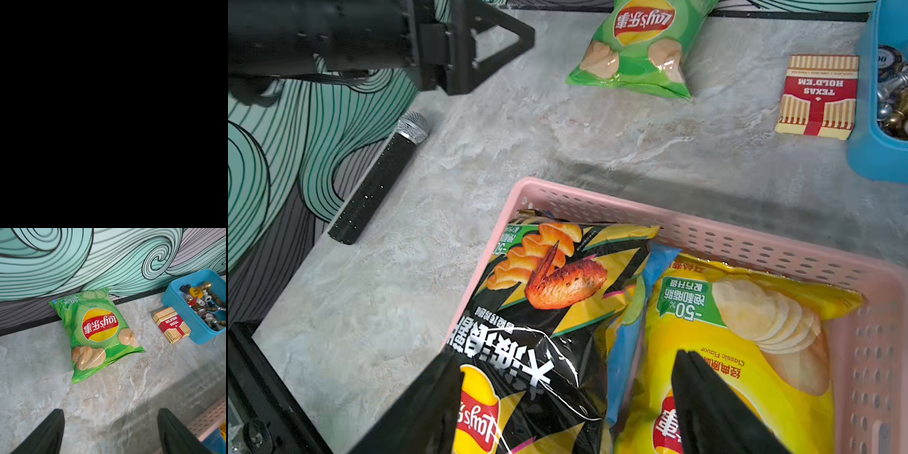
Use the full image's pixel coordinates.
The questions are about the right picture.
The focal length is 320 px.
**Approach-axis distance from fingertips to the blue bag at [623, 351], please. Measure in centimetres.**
Approximately 12.1 centimetres

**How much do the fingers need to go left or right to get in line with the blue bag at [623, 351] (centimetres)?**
Right 5.0 centimetres

